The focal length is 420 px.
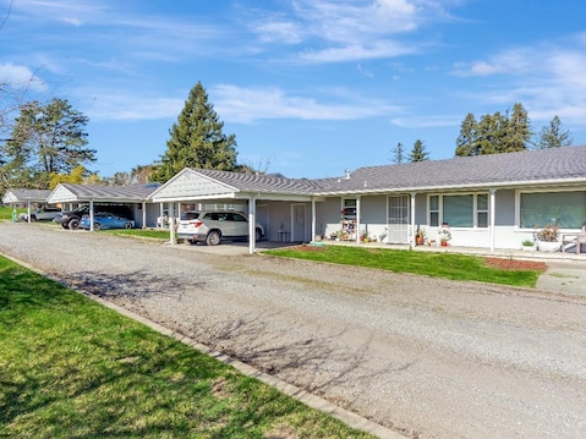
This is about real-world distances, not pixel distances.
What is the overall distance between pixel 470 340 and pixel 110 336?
5.03 m

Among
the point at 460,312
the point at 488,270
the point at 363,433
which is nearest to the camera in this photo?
the point at 363,433

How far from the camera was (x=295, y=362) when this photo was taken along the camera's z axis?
5.07m

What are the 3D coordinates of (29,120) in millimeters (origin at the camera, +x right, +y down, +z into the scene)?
(-2833, -1065, 4414)

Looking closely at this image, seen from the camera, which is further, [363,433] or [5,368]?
[5,368]

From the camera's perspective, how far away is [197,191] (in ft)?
62.1

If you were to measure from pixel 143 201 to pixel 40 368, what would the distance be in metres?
27.4

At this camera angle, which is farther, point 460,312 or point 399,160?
point 399,160

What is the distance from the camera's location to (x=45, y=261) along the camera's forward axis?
1281 cm

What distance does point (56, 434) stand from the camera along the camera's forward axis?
3.14 metres

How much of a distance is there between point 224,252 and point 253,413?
1380cm

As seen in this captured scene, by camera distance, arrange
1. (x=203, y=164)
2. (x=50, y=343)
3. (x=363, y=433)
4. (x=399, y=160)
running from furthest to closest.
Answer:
(x=399, y=160) > (x=203, y=164) > (x=50, y=343) > (x=363, y=433)

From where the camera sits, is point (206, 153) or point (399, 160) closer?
point (206, 153)

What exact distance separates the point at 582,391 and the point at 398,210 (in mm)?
15563

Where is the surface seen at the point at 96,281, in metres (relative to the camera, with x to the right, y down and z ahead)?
(-4.70, 1.49, 9.79)

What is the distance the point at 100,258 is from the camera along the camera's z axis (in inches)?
555

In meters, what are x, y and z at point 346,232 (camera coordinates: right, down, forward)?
(2.67, 0.68, 21.07)

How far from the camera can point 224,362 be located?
4811 millimetres

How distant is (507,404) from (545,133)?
6111 cm

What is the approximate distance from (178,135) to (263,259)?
39.6 metres

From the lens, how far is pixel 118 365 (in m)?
4.55

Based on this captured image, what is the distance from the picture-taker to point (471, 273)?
40.1ft

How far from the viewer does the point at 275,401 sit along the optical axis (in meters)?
3.86
